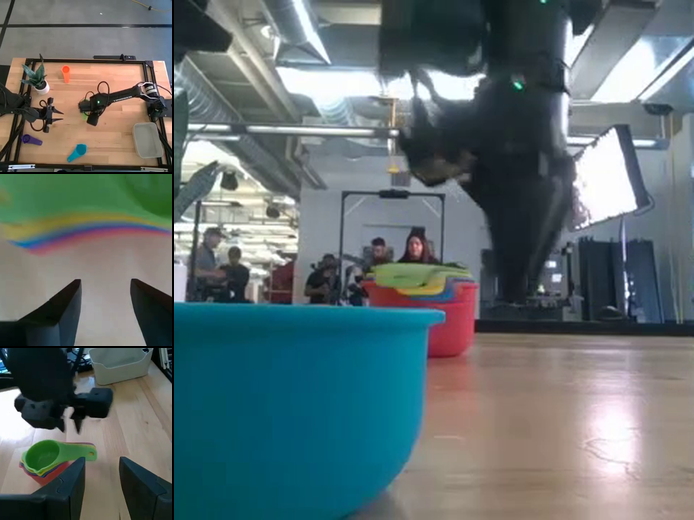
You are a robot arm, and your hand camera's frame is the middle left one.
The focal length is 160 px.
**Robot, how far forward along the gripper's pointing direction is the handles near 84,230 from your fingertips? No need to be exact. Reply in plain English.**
Only counting the approach direction, the handles near 84,230 is forward of the fingertip plane by 3cm.

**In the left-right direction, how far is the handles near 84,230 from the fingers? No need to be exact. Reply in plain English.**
Seen from the wrist camera, the handles near 84,230 is offset from the fingertips by 2cm to the left.

